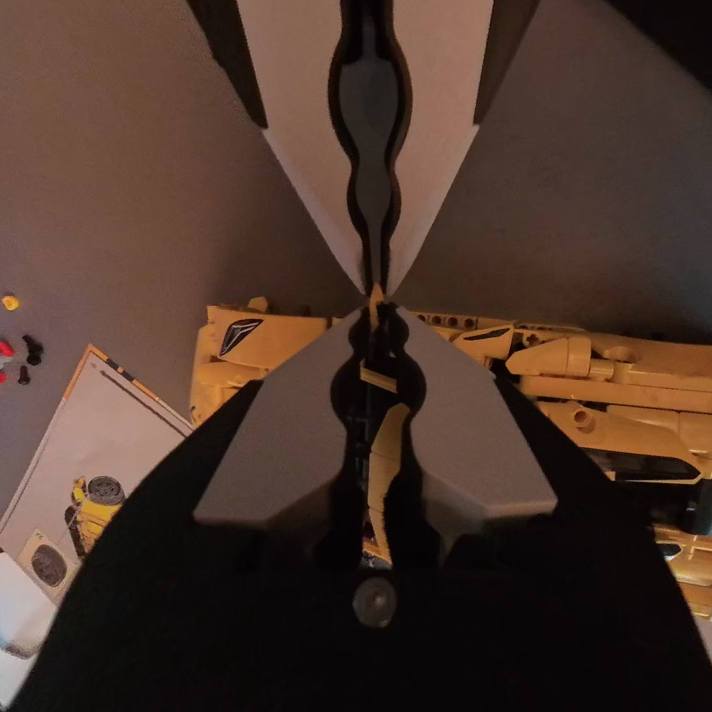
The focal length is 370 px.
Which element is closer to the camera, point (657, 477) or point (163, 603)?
point (163, 603)

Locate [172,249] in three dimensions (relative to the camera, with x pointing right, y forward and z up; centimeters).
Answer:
(-10.4, 22.0, 6.2)

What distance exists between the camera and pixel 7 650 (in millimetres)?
339

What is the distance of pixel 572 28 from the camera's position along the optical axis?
0.146 metres

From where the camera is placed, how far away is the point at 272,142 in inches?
4.24

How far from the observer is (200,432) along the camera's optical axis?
83 mm

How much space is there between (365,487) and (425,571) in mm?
111

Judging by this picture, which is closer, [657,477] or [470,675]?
[470,675]

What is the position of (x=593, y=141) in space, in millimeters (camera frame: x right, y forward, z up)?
(106, 153, 96)

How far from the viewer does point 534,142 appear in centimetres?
16.0

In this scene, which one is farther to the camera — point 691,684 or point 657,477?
point 657,477

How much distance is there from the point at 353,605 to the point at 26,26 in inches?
12.65

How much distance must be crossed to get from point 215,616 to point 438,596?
0.029m

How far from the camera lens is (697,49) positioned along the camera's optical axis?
130 millimetres

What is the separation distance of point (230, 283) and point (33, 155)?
141 millimetres

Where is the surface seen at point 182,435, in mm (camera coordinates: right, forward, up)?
(-110, 248, -50)

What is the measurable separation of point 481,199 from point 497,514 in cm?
15.3

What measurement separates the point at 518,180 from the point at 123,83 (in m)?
0.214

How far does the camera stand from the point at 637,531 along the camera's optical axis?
0.060m

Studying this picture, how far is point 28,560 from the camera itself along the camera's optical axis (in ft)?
1.015

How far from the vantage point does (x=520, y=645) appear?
0.149 ft
